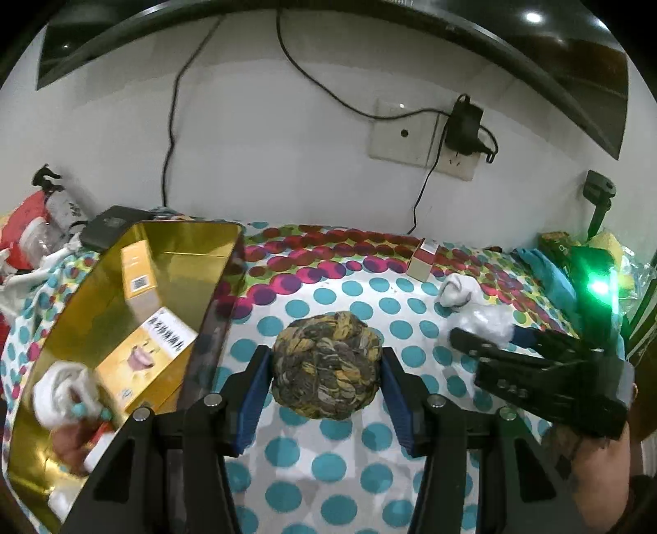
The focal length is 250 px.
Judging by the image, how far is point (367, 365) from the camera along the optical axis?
99mm

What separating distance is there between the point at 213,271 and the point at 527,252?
0.533 meters

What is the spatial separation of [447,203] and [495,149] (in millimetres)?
124

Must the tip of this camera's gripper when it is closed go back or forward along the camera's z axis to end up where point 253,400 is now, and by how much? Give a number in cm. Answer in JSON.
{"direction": "back", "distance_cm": 5.2}

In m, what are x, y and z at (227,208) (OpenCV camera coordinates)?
(-0.147, -0.114, 0.352)

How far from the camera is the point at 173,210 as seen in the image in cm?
34.8

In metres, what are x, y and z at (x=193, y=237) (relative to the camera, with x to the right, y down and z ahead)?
(-0.152, -0.053, 0.262)

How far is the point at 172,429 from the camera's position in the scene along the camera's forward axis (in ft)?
0.199

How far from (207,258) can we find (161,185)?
177mm

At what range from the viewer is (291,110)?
0.863 ft

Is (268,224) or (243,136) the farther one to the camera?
(268,224)

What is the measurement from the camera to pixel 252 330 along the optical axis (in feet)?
0.737

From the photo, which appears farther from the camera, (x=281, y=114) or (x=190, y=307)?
(x=281, y=114)

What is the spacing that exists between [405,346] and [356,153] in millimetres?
249

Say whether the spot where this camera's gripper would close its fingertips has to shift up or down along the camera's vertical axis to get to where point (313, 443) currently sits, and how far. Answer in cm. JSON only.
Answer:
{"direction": "down", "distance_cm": 8.1}

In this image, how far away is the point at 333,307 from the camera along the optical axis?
25.7cm

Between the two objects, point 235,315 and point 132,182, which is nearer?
point 235,315

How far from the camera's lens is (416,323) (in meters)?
0.252

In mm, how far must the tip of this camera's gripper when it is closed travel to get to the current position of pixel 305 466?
94

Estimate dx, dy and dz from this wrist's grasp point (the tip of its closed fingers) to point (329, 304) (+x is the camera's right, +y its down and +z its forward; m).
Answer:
(0.006, -0.012, 0.129)

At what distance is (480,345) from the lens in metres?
0.167

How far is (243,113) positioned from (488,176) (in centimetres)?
37.4

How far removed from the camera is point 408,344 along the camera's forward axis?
0.760ft

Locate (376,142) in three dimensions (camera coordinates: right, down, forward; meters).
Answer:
(0.069, -0.185, 0.292)

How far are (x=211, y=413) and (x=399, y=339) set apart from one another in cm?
20.2
